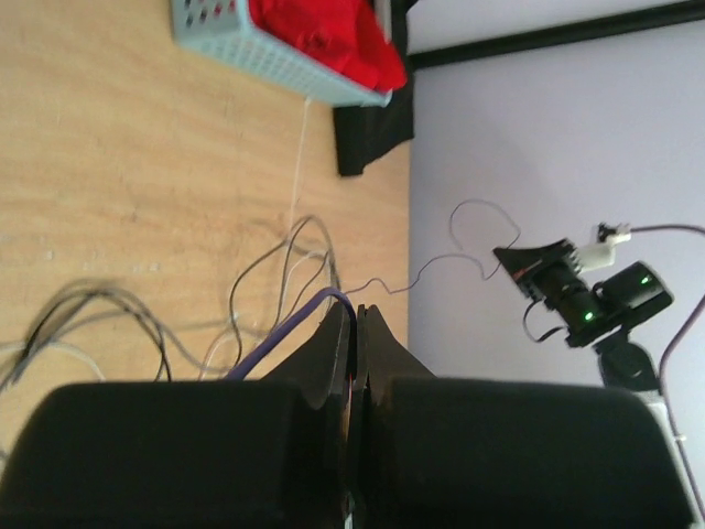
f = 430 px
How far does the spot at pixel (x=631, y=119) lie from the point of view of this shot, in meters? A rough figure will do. 0.79 m
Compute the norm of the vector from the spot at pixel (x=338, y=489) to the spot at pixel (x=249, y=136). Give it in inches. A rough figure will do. 17 in
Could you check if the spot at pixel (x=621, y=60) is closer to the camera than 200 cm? Yes
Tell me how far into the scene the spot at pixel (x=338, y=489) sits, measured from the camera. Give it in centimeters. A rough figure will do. 7 cm
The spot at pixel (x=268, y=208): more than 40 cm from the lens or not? Yes
